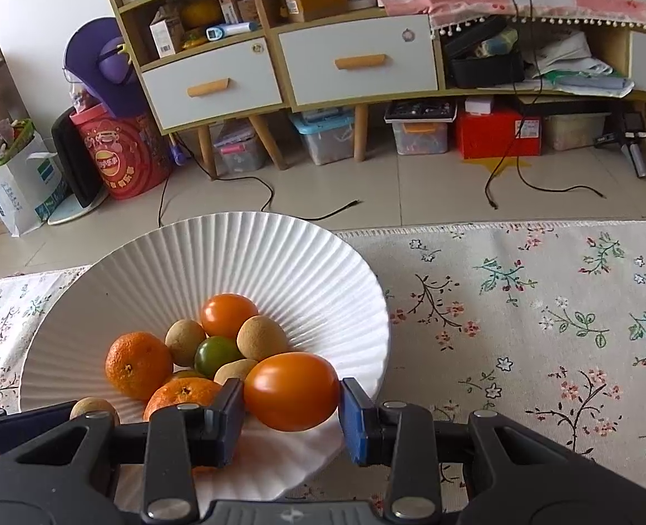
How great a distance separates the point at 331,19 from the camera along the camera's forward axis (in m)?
0.836

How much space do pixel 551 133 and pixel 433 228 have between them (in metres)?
0.918

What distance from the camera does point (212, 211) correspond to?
3.489 ft

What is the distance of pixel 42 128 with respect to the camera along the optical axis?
53.49 inches

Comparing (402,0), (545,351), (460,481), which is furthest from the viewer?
(402,0)

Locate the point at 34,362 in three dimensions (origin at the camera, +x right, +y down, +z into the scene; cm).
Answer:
(-16.7, 5.6, 19.3)

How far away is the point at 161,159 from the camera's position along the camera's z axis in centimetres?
126.5

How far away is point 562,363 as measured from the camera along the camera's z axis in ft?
0.623

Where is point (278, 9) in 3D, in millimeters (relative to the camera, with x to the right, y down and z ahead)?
(-98, -636, 895)

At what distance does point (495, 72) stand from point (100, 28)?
43.29 inches

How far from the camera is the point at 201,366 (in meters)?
0.202

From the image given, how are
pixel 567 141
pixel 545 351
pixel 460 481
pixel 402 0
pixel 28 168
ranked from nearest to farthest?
1. pixel 460 481
2. pixel 545 351
3. pixel 402 0
4. pixel 567 141
5. pixel 28 168

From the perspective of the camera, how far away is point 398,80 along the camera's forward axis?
920mm

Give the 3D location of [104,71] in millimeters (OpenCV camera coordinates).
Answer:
(-617, -570, 991)

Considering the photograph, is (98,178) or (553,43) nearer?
(553,43)

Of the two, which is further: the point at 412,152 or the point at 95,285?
the point at 412,152

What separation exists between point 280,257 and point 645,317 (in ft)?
0.771

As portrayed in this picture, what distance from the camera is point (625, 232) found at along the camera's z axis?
249 millimetres

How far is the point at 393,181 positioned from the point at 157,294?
830 mm

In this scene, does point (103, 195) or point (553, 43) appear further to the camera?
point (103, 195)

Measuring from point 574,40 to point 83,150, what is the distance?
1.484 meters

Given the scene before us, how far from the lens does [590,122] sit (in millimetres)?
916

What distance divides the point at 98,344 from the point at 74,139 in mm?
1201
